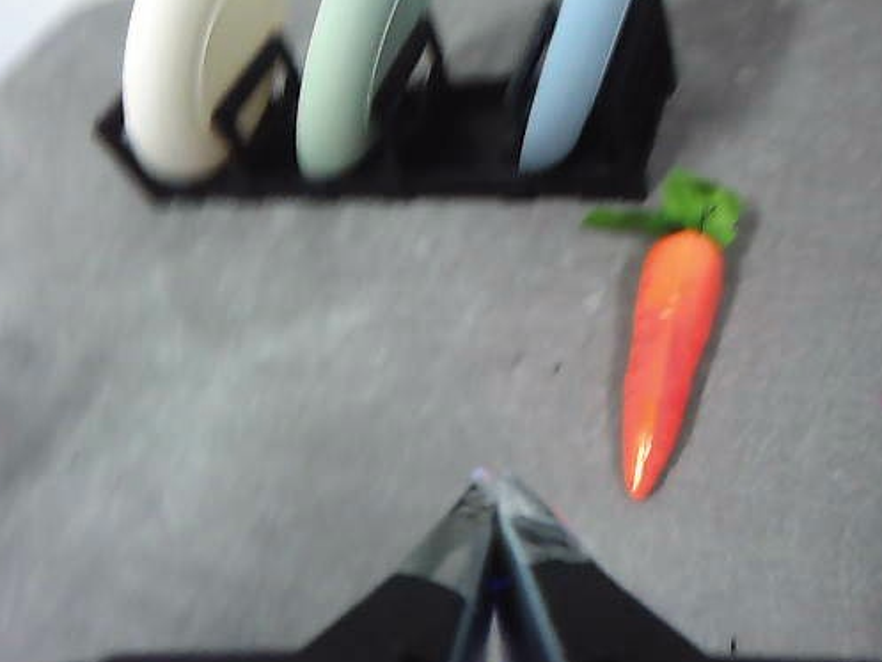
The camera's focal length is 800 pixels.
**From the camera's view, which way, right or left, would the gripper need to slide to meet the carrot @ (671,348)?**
Right

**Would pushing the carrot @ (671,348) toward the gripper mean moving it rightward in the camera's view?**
No

